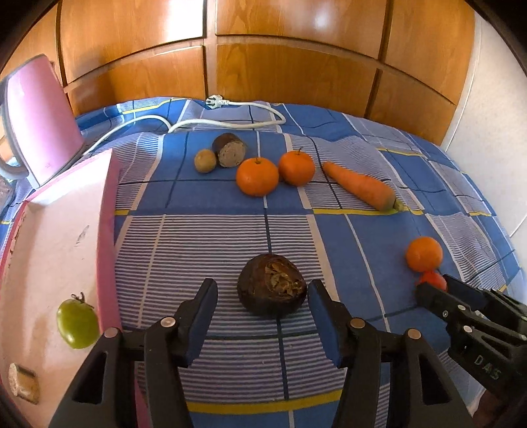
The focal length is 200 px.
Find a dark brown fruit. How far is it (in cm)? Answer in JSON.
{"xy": [272, 290], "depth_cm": 11.2}
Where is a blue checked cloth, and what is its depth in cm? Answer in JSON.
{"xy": [214, 244], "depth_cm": 15.5}
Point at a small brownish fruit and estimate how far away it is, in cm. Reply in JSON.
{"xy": [205, 160], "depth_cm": 20.3}
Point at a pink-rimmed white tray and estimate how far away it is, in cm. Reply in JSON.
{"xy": [105, 210], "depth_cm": 13.7}
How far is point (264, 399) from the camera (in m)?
0.085
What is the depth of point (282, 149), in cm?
24.5
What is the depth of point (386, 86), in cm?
33.7
